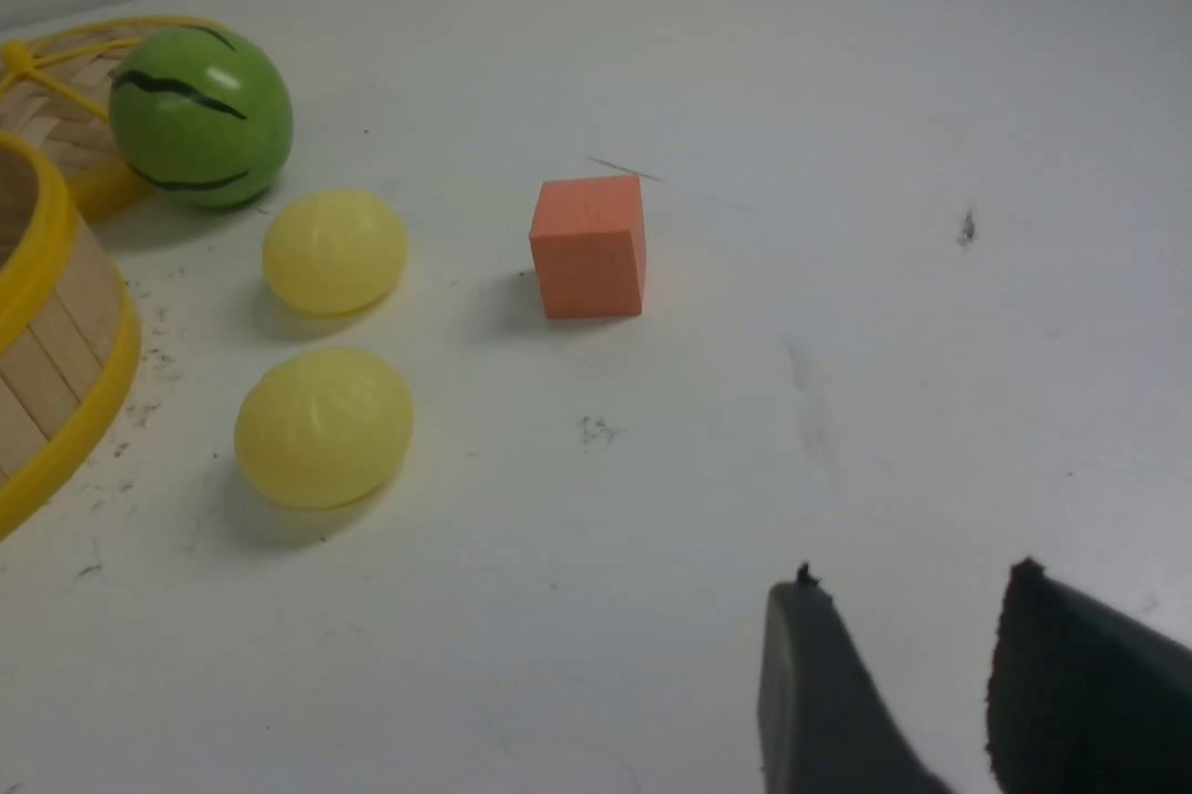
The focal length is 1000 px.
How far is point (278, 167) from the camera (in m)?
0.45
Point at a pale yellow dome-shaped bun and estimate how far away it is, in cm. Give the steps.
Position in the image: (326, 409)
Endpoints: (242, 469), (406, 387)
Size in the image = sqrt((406 - 242)^2 + (469 - 387)^2) = 183 px
Actual size: about 5.4 cm
Depth = focal length * actual size / size in the image = 1000 * 5.4 / 183 = 29.5 cm
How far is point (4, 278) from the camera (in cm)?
31.7
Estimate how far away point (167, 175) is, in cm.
42.3
